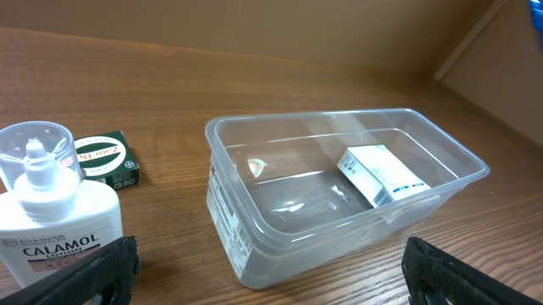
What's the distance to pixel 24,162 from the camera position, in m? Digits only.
0.127
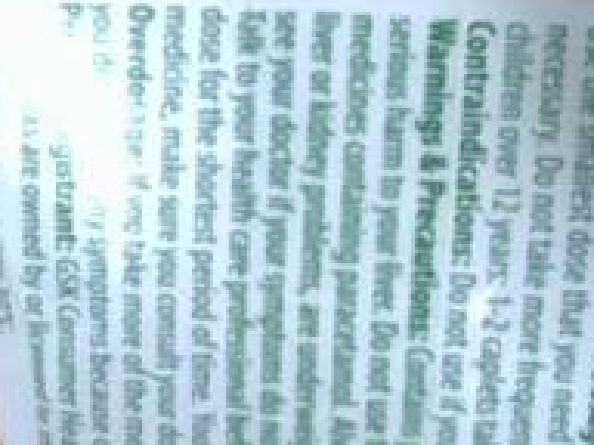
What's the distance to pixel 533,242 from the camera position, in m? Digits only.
0.060
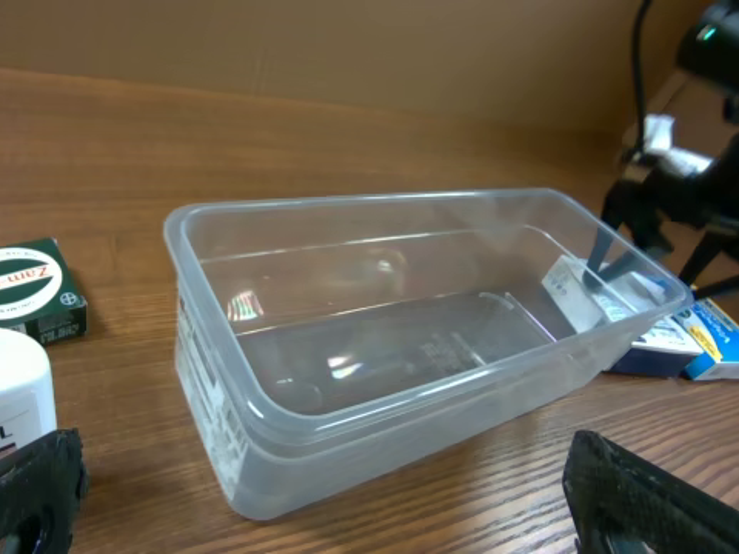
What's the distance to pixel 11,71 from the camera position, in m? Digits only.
0.475
